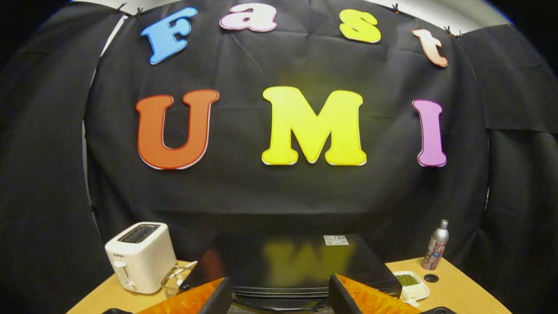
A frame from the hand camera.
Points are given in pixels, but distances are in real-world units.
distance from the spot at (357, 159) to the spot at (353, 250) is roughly 38.0 cm
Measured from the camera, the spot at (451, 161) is 61.5 cm away.
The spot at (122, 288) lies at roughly 31.6 cm from the camera.
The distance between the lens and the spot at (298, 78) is 66.8 cm.
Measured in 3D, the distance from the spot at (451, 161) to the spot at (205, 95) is 93.7 cm.
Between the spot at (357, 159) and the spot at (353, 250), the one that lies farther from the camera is the spot at (357, 159).
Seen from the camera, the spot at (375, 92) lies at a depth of 66.9 cm.
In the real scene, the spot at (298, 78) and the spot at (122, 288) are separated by 89.1 cm, point to point.
